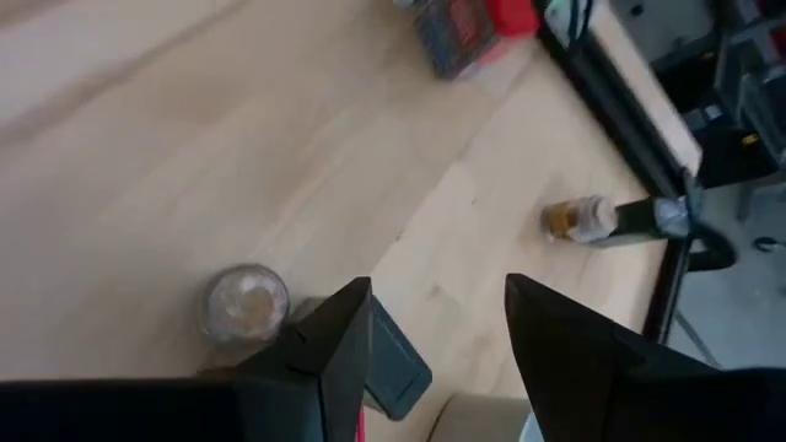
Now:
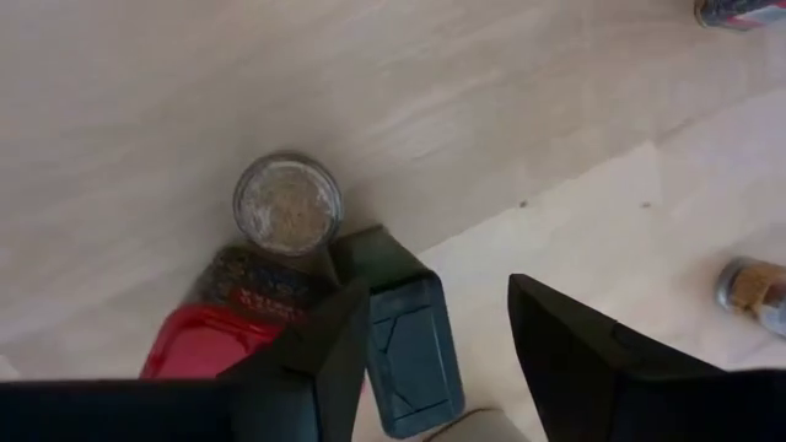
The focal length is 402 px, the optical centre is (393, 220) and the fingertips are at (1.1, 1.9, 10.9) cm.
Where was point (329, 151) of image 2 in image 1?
[252, 257]
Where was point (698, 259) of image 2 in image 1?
[524, 218]
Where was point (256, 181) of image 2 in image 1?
[219, 291]
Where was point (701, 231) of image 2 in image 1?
[514, 200]
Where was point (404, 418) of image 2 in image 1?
[398, 400]
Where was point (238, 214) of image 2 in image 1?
[208, 325]
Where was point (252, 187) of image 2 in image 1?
[217, 295]
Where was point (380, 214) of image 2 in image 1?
[306, 288]
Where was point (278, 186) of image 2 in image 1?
[235, 289]
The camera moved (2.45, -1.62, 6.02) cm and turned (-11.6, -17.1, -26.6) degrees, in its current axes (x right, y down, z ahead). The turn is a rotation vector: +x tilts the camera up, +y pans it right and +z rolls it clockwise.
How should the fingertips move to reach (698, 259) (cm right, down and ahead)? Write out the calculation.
Match in image 1: (524, 218)
Lens distortion: small
With the camera's turn undone = (524, 218) rotated by (11.6, 17.1, 26.6) degrees = (677, 231)
Parallax in y = 231 - 259 = -28 px
Pixels from centre = 231 - 220 = 11 px
Depth = (focal length * move down - pixels from centre * move ahead) / parallax = (402 * (-1.62) - 11 * 6.02) / (-28) = (-651.24 - 66.22) / (-28) = -717.46 / (-28) = 25.6 cm
Right of the camera ~ 19.7 cm
Down from the camera ~ 2.5 cm
From the fingertips = (right, down, depth) - fingertips = (19.7, 2.5, 25.6) - (1.1, 1.9, 10.9) = (18.6, 0.6, 14.7) cm
If I closed now, would that point be between the fingertips? no
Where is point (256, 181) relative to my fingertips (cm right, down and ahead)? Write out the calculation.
Match in image 1: (219, 291)
Lens distortion: small
With the camera's turn undone = (219, 291) rotated by (11.6, 17.1, 26.6) degrees = (351, 156)
Parallax in x = 351 - 256 = 95 px
Pixels from centre = 351 - 393 = -42 px
Depth = (focal length * move right - pixels from centre * move ahead) / parallax = (402 * 2.45 - (-42) * 6.02) / 95 = (984.9 - (-252.84)) / 95 = 1237.74 / 95 = 13.0 cm
Right of the camera = (x - centre x) * depth / focal length = (256 - 393) * 13.0 / 402 = -4.4 cm
Down from the camera = (y - centre y) * depth / focal length = (181 - 220) * 13.0 / 402 = -1.3 cm
From the fingertips = (right, down, depth) - fingertips = (-4.4, -1.3, 13.0) - (1.1, 1.9, 10.9) = (-5.5, -3.2, 2.1) cm
If I closed now, would that point be between the fingertips? no
